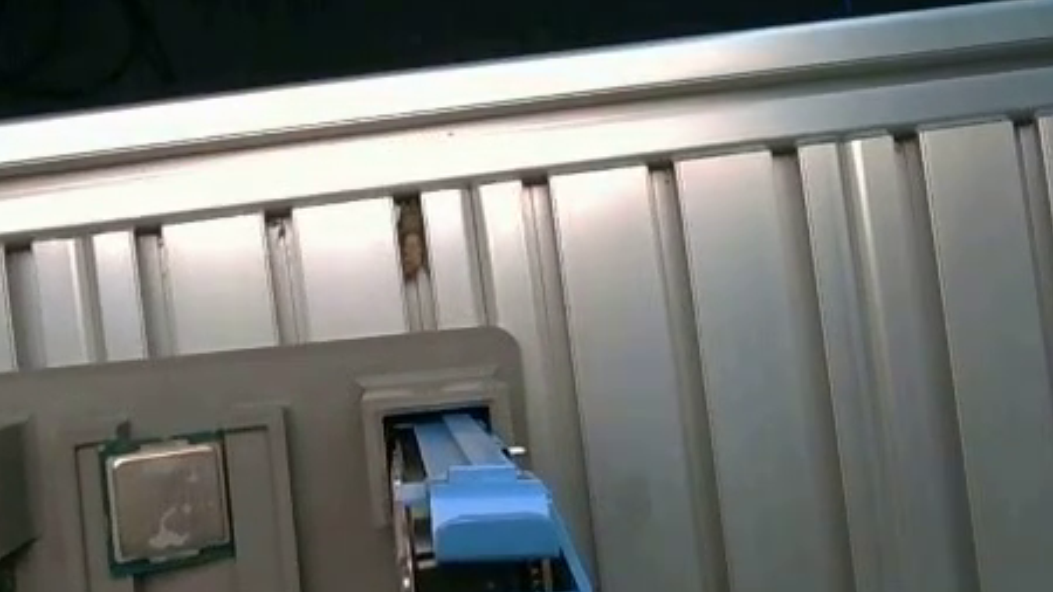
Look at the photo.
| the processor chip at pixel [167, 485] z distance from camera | 265 mm |
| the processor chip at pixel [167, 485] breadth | 33 mm |
